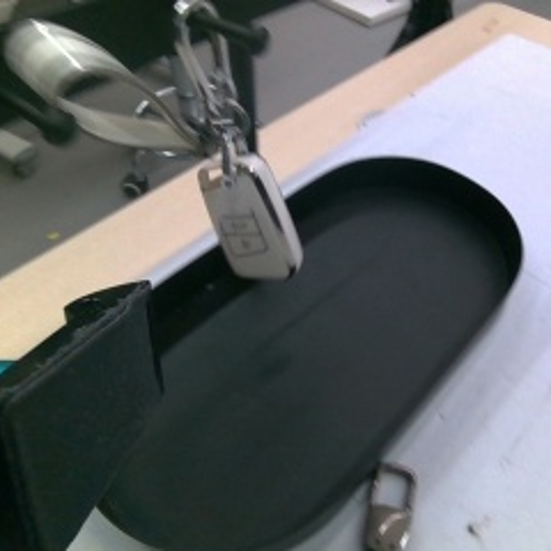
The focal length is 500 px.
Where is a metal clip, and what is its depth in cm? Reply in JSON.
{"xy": [389, 517], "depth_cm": 23.3}
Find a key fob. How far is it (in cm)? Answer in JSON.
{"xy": [244, 196], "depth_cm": 21.4}
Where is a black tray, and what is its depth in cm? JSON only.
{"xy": [308, 359], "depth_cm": 29.0}
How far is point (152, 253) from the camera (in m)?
0.36
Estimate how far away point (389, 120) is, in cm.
44.8
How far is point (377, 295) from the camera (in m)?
0.32
